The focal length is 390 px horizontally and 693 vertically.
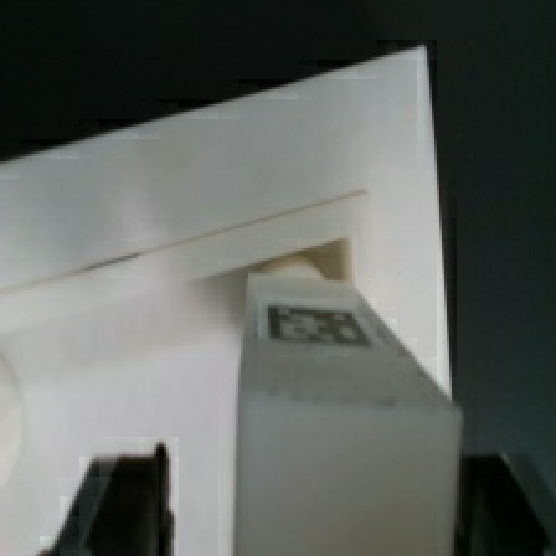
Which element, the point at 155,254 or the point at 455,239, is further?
the point at 455,239

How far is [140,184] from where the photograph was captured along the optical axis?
0.111 meters

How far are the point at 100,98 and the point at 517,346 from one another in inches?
6.24

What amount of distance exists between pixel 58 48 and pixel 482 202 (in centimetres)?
15.2

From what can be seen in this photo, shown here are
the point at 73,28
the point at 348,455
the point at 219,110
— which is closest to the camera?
the point at 348,455

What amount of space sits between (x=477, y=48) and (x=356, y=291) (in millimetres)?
74

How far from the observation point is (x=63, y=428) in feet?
0.462

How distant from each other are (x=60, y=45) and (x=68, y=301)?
0.054 meters

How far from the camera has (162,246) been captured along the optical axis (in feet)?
0.370

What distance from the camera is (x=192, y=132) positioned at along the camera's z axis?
11.0cm

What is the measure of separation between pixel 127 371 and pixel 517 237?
5.65 inches

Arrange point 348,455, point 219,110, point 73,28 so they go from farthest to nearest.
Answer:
1. point 73,28
2. point 219,110
3. point 348,455

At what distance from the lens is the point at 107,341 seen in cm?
13.9

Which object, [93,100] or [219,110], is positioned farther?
[93,100]

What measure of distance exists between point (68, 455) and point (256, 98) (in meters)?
0.100

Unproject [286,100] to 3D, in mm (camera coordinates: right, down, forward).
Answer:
(1, -27, 111)

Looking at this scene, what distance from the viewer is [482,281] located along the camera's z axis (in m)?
0.144

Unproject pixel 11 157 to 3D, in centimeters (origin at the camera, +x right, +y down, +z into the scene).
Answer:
(-9.4, -2.3, 13.6)

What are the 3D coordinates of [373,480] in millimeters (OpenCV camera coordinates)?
(12, 16, 53)

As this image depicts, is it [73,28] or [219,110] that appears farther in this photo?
[73,28]

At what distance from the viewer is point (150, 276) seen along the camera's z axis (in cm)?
11.4

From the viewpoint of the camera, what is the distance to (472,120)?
14.0cm

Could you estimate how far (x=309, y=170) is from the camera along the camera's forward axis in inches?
4.42
